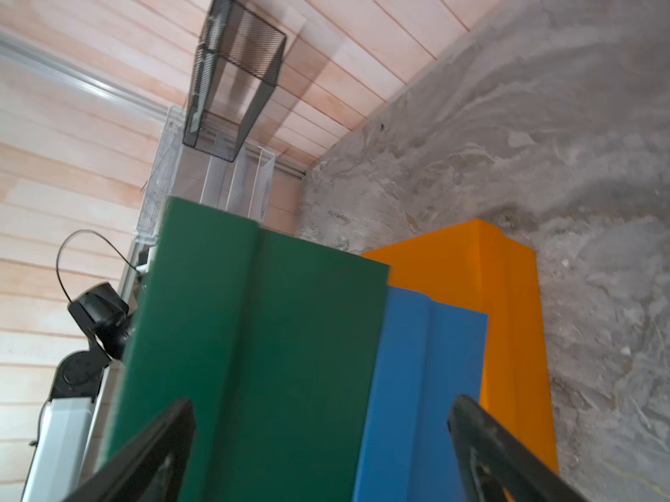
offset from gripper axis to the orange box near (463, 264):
right 13 cm, then down 5 cm
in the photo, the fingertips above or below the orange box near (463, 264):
below
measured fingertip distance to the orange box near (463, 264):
23 cm
